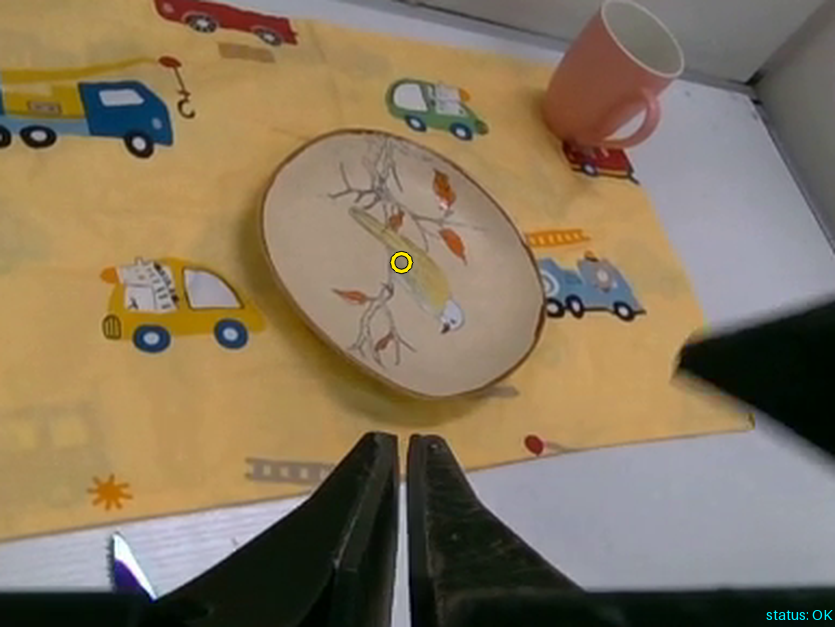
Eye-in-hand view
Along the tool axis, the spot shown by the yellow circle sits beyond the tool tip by 31.1 centimetres.
